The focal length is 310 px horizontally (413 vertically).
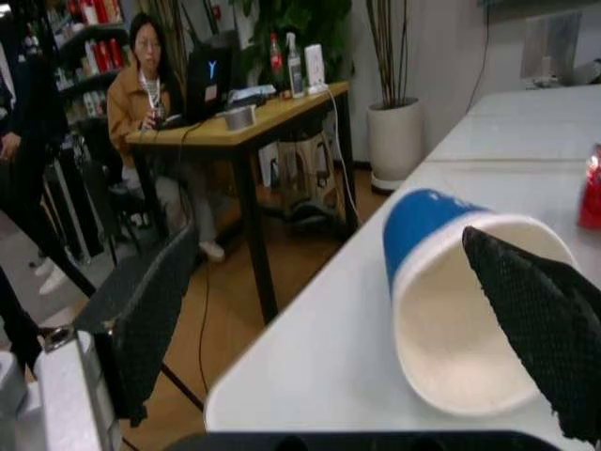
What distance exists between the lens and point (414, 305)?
0.531ft

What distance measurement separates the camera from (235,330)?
1539mm

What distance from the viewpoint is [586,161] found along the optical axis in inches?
13.91

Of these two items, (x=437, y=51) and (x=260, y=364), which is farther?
(x=437, y=51)

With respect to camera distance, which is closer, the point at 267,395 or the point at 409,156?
the point at 267,395

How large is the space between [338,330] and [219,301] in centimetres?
161.9

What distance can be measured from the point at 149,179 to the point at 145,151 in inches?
7.29

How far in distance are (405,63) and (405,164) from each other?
0.569 m

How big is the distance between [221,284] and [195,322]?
0.931 ft

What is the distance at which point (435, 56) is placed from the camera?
222.8 cm

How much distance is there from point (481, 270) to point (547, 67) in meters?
1.840

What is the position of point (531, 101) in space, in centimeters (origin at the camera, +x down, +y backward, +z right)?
(-18.3, -58.1, 45.2)

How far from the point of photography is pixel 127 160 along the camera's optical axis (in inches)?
73.02

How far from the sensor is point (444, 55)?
7.178 feet

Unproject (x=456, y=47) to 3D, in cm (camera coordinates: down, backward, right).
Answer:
(-94.8, -212.1, 111.9)

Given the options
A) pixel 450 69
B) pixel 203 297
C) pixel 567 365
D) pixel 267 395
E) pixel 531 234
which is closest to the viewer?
pixel 567 365

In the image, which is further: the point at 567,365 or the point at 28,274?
the point at 28,274

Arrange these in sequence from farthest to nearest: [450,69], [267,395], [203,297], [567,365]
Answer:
[450,69] → [203,297] → [267,395] → [567,365]

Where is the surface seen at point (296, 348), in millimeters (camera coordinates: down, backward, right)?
(66, -222, -1)

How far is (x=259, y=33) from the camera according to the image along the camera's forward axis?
2.365 m

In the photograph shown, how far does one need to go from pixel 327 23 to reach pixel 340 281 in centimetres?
236.8

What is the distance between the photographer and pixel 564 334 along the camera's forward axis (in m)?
0.074

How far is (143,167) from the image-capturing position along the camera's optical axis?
5.630 ft
